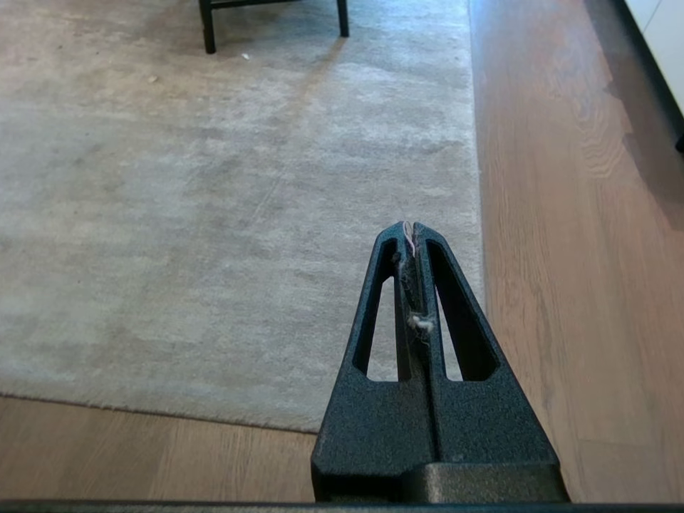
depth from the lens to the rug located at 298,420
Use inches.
approximately 28.8 inches

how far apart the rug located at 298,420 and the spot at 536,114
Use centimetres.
approximately 101.2 centimetres

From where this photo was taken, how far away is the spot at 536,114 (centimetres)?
approximately 122.9 centimetres

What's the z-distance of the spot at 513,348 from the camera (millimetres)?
approximately 813 millimetres

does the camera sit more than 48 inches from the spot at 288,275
no

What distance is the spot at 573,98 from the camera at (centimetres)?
approximately 128.1 centimetres

